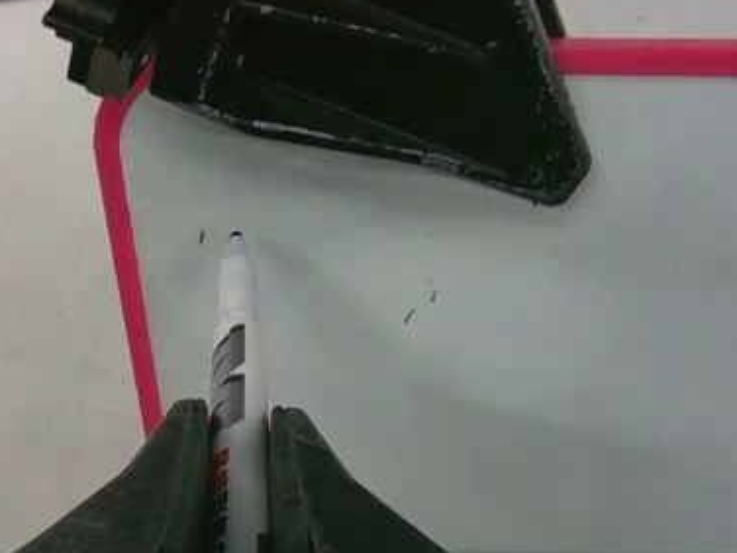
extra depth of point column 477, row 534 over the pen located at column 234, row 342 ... 7.2 centimeters
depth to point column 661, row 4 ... 44.7 centimeters
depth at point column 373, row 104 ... 16.6 centimeters
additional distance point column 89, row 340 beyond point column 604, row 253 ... 21.9 centimeters
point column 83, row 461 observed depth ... 38.3 centimeters
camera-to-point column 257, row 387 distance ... 13.9 centimeters
